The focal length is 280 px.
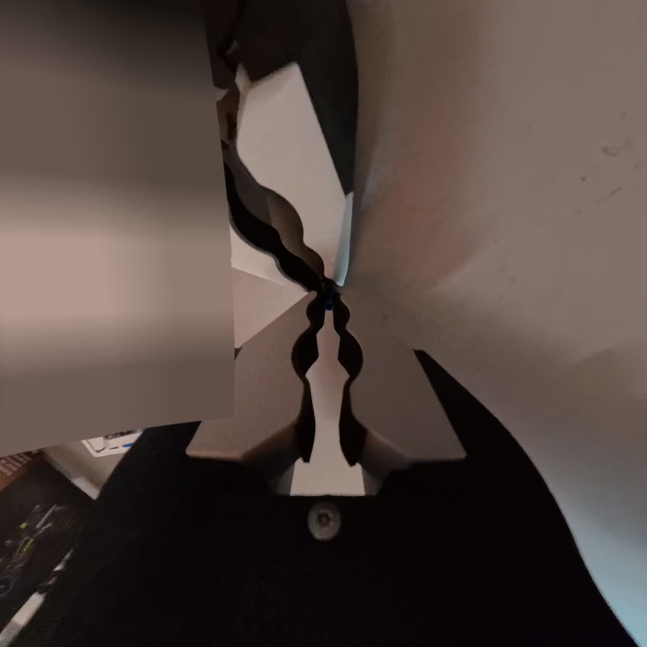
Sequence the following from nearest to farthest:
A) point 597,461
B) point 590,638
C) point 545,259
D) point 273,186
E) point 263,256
1. point 590,638
2. point 273,186
3. point 263,256
4. point 545,259
5. point 597,461

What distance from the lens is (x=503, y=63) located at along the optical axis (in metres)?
0.121

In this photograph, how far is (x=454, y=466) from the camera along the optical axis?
0.205ft

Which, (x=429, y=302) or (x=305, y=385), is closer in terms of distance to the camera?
(x=305, y=385)

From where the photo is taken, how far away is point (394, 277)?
0.522 ft

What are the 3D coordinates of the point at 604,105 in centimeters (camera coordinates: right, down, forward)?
(12.2, -9.5, 12.2)

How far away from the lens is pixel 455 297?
0.522ft

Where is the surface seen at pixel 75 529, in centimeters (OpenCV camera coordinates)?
(-20.1, 16.7, 23.2)

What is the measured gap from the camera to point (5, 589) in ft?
0.623

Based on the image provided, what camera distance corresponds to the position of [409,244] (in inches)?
5.99

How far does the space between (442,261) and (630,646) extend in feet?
0.460

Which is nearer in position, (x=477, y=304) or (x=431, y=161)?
(x=431, y=161)

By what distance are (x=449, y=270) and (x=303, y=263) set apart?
0.080 meters

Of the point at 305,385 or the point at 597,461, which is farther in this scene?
the point at 597,461

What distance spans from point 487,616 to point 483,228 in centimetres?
15.1

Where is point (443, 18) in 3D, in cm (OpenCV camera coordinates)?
(5.0, -12.8, 11.8)

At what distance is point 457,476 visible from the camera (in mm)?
60

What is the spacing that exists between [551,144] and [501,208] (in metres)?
0.031

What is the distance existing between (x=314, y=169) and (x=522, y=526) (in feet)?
0.336

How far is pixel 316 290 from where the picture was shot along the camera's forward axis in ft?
0.488

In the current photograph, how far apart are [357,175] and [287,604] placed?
156 millimetres

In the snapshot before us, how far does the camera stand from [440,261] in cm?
15.3

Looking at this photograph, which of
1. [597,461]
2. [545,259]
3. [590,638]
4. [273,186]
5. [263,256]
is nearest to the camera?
[590,638]
